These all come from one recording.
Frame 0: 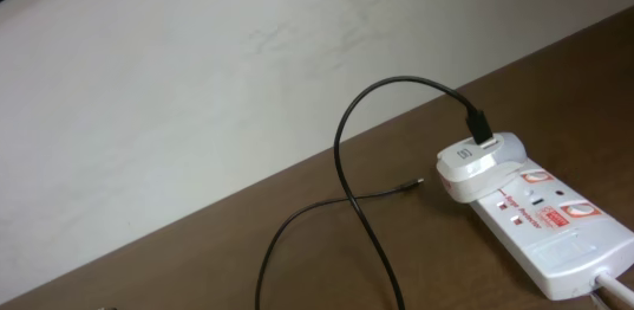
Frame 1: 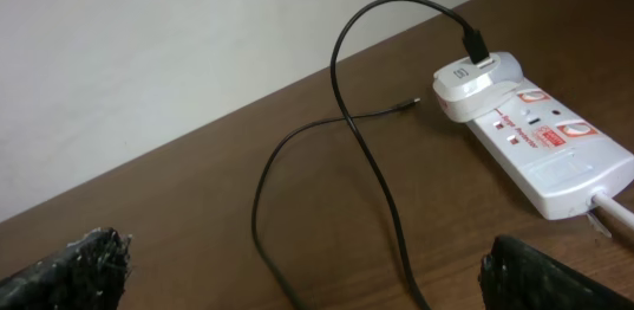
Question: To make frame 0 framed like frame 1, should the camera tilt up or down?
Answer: down

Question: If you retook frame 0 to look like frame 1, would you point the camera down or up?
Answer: down

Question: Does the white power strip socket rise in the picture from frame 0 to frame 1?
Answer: yes

